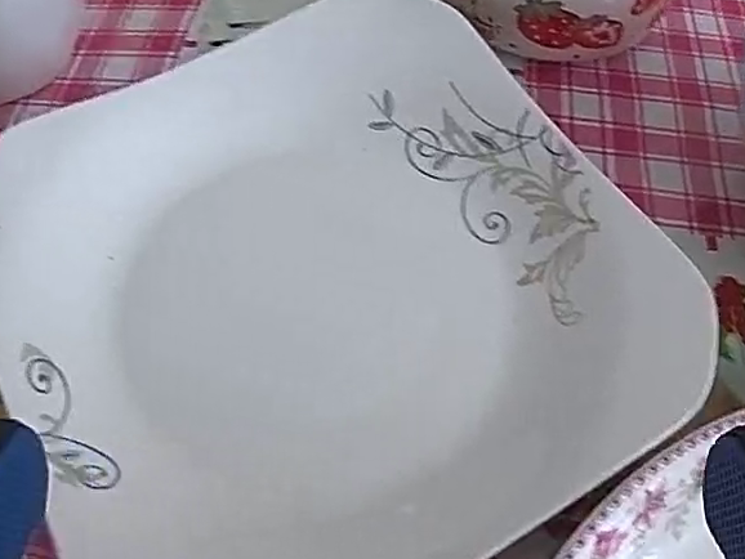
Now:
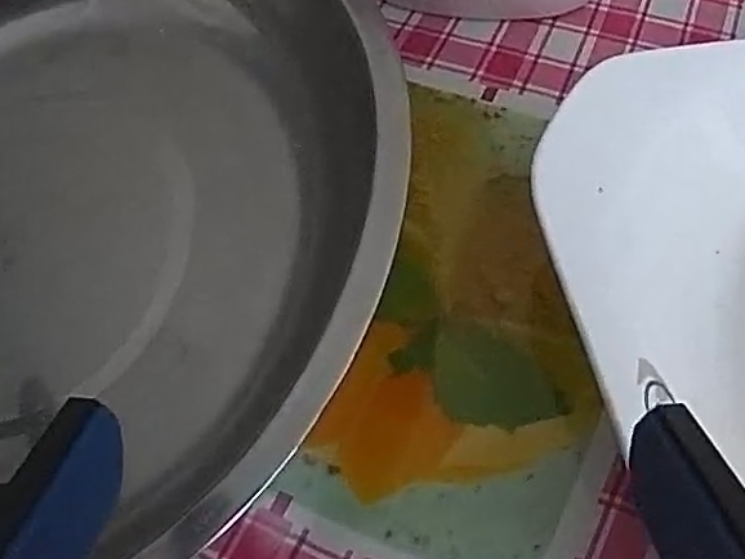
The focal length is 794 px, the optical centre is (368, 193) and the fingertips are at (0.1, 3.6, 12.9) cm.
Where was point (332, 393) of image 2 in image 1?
out of view
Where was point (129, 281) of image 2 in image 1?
out of view
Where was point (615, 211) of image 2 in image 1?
[16, 243]
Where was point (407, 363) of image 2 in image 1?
out of view
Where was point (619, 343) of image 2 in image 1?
[12, 347]
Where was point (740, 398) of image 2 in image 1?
[132, 369]
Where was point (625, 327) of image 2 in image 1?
[22, 333]
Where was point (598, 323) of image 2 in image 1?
out of view
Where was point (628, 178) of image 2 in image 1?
[29, 215]
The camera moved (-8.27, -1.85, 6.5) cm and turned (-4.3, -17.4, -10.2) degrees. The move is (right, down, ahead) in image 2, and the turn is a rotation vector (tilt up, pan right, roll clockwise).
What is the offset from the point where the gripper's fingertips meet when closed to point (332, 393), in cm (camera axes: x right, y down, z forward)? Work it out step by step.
Same point in image 1: out of view, so can't triangulate
Depth by eye ≈ 13.7 cm
Right of the camera = (x − centre x) × depth ÷ focal length = (332 − 368) × 13.7 ÷ 794 = -0.6 cm
Down from the camera = (y − centre y) × depth ÷ focal length = (393 − 193) × 13.7 ÷ 794 = 3.5 cm
Offset = (right, down, depth) − fingertips = (-0.6, 3.5, 13.7) − (0.1, 3.6, 12.9) = (-0.7, -0.1, 0.8) cm
Between the fingers? maybe
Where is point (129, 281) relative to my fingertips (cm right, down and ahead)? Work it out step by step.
Same point in image 1: out of view, so can't triangulate
Depth by eye ≈ 19.7 cm
Right of the camera ≈ -6.2 cm
Down from the camera ≈ 2.3 cm
Offset = (right, down, depth) − fingertips = (-6.2, 2.3, 19.7) − (0.1, 3.6, 12.9) = (-6.3, -1.3, 6.8) cm
Between the fingers? no
